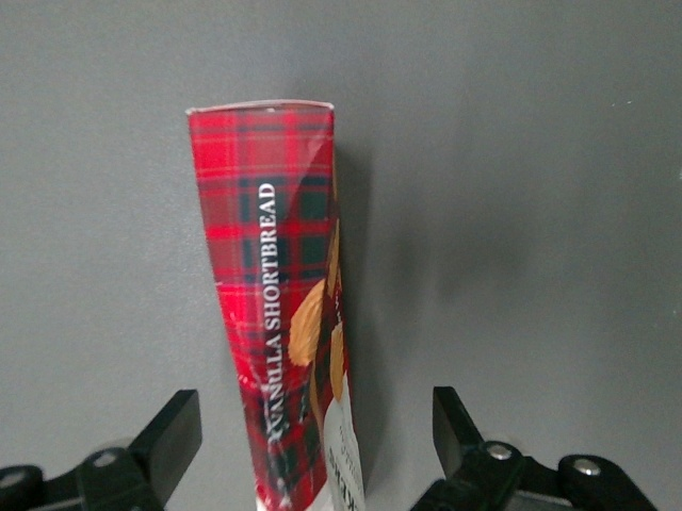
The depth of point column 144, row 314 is 223 mm.
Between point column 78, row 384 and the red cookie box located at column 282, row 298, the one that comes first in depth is the red cookie box located at column 282, row 298.
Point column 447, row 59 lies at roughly 216 mm from the camera.
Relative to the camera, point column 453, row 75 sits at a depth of 217 mm.
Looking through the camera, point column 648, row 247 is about 242 mm away.
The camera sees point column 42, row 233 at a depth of 212 mm.
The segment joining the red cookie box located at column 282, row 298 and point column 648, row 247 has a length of 234 mm.
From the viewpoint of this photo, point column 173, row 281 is 221 mm away.
